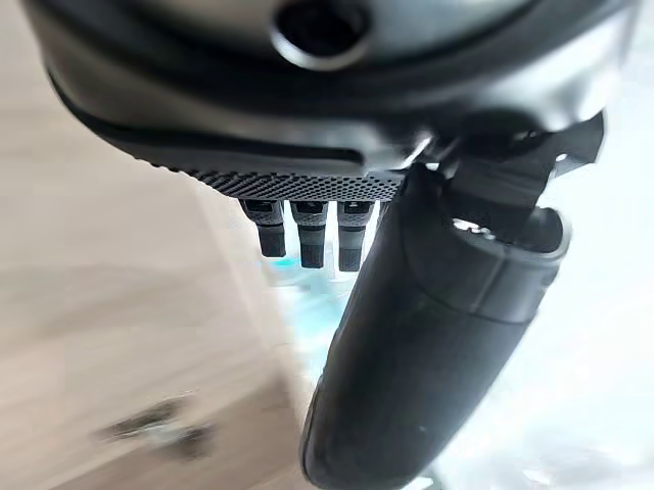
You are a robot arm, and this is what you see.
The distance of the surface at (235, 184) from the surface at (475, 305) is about 6 centimetres.
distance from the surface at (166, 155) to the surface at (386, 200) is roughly 6 centimetres
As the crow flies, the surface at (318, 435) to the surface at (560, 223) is 9 centimetres.
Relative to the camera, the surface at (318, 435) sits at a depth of 10 centimetres.
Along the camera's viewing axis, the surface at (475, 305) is 7 centimetres out.
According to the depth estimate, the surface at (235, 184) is 8 centimetres from the camera.
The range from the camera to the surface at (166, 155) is 6 centimetres.
